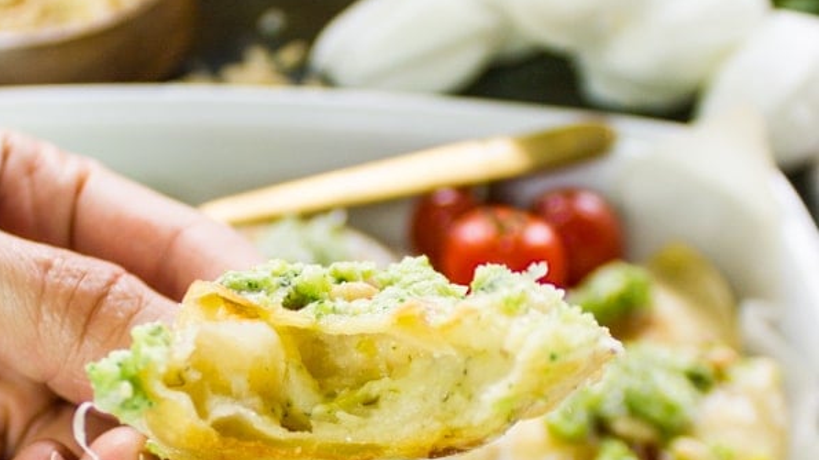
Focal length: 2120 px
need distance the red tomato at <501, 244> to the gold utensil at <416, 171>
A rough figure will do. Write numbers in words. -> Three centimetres
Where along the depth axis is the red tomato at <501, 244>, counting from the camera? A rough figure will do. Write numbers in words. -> Forty-five centimetres
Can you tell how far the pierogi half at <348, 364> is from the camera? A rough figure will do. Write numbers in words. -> Thirty-one centimetres
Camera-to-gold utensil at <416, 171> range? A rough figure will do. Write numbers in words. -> Forty-six centimetres
